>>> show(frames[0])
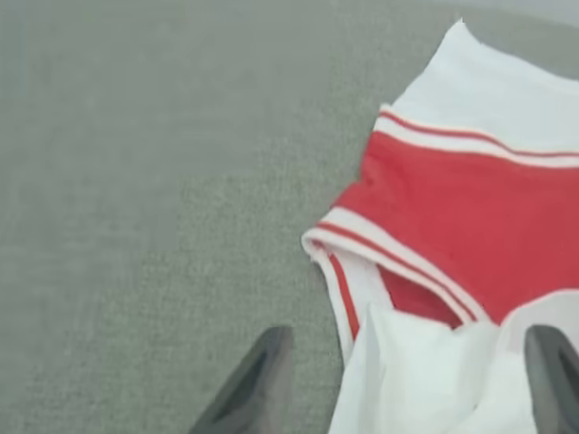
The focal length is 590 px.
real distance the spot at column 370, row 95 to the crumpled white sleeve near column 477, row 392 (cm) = 17
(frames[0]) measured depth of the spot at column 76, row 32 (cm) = 32
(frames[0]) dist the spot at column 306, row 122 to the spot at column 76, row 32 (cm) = 12
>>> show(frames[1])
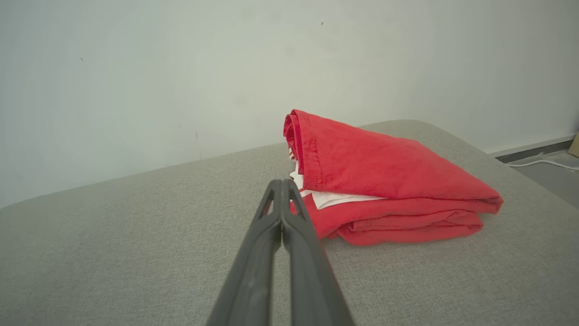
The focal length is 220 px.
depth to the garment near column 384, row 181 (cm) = 21
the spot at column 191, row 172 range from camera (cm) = 40
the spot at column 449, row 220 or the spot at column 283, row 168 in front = spot at column 449, row 220
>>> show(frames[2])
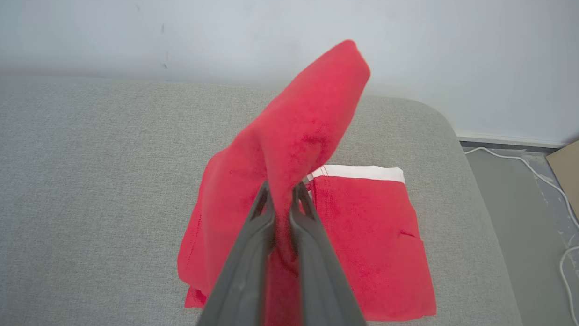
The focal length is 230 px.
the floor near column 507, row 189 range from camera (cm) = 71
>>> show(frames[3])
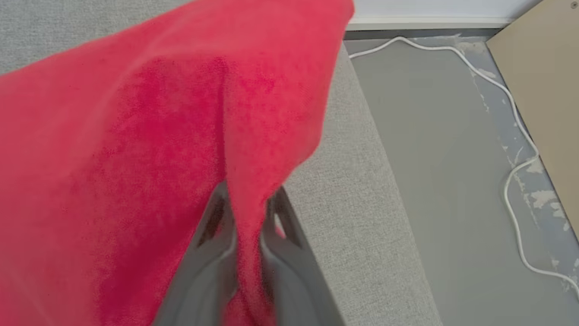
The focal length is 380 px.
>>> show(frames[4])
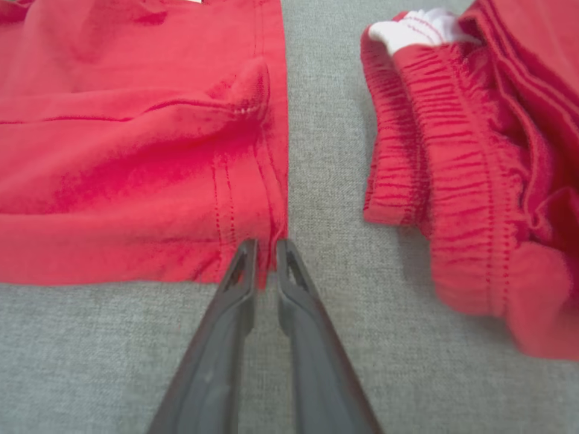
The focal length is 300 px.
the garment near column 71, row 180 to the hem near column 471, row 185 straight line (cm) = 13
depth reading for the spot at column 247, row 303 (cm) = 7
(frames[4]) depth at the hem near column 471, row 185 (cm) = 8
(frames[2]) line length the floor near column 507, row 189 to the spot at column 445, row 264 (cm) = 67
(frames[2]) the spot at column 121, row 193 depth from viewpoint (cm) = 26
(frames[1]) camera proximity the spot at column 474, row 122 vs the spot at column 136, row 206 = spot at column 136, row 206
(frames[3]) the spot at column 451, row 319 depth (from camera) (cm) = 67
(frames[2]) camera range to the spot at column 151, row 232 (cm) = 24
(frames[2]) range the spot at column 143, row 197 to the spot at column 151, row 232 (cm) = 4
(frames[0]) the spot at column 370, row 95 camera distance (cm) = 30
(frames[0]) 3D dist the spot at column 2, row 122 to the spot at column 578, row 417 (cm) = 26
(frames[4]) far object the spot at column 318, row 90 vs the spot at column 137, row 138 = spot at column 318, row 90
